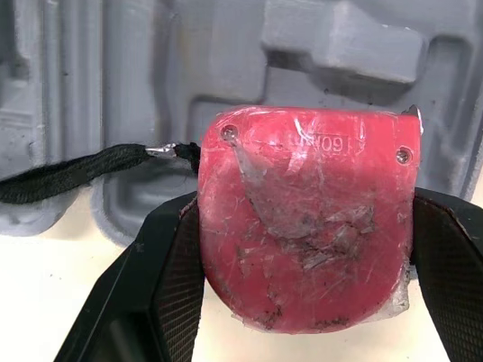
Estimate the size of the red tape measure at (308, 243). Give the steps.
True size: about 5.4 cm
Endpoints: (307, 332), (310, 109)
Apparent size = sqrt((310 - 307)^2 + (332 - 109)^2) = 223 px
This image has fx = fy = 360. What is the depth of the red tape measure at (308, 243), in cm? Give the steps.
Distance = focal length * true size / apparent size = 360 * 5.4 / 223 = 8.7 cm
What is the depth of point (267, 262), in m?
0.084
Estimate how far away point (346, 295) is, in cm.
8.5
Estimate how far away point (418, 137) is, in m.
0.090
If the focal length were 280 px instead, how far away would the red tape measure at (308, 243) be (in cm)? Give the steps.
Distance = focal length * true size / apparent size = 280 * 5.4 / 223 = 6.8 cm
